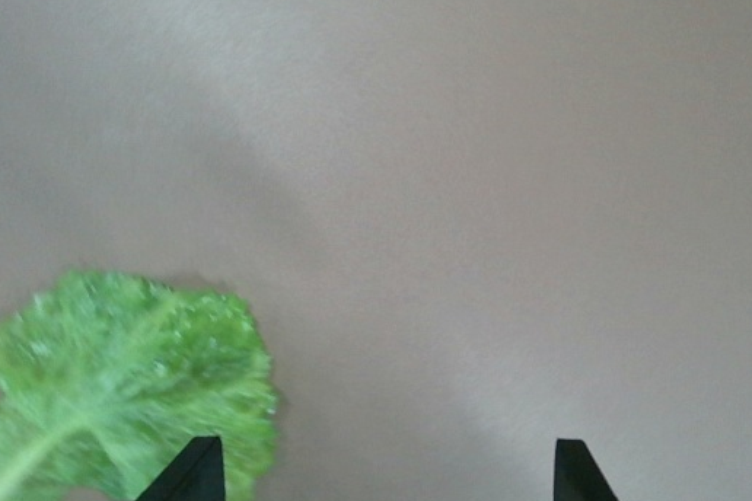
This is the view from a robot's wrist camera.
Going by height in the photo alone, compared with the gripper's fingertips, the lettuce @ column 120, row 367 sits higher.
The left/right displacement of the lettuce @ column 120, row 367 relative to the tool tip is 12 cm to the left.
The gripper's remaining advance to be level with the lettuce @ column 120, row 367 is 8 cm.
